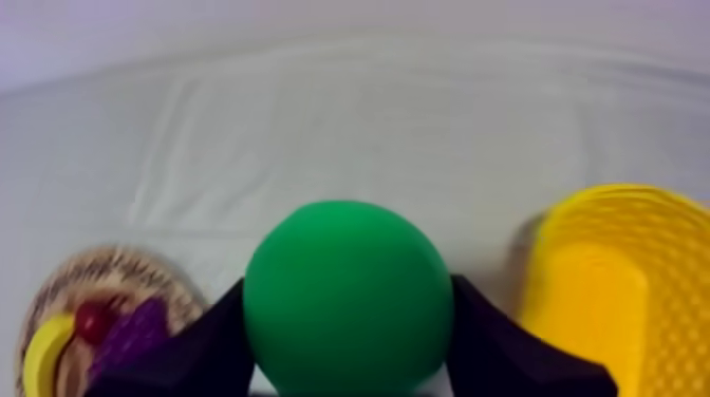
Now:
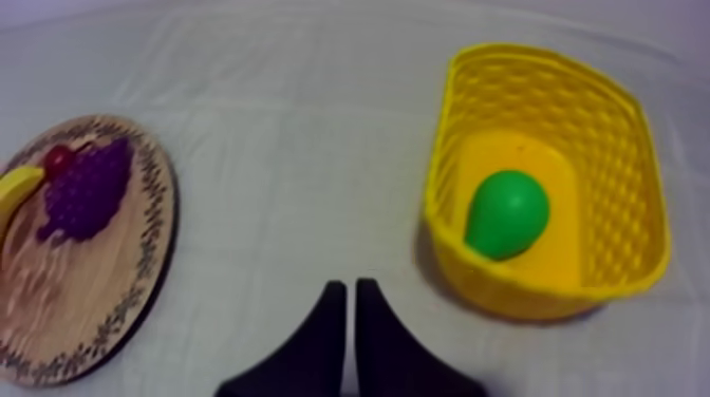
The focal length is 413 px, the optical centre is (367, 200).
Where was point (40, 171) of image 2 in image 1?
[70, 322]
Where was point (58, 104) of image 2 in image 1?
[67, 221]
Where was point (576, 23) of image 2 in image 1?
[644, 56]
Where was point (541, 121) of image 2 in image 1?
[619, 234]
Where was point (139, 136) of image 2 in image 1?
[171, 282]
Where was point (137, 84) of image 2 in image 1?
[150, 199]
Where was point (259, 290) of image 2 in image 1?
out of view
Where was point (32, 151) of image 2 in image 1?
[54, 292]
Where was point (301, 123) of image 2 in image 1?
hidden
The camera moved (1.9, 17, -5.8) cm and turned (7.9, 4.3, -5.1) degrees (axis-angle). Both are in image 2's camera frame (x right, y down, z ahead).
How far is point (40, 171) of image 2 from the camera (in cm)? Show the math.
Same point in image 1: (70, 322)
Lens distortion: too large to triangulate
Depth by eye ≈ 34.5 cm
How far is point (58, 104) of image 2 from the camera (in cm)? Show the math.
Same point in image 1: (67, 221)
Lens distortion: too large to triangulate
Depth by eye ≈ 41.6 cm
